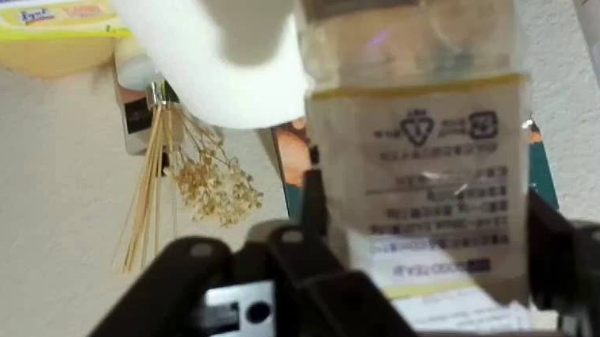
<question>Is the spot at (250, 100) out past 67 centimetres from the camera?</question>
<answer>no</answer>
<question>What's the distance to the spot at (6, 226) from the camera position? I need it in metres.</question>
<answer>0.72</answer>
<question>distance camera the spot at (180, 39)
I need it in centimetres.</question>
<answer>29</answer>
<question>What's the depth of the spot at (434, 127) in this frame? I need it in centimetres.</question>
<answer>13</answer>
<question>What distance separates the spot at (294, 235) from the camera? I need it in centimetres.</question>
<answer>12</answer>
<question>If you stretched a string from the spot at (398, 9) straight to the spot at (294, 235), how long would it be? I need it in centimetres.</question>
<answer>5</answer>
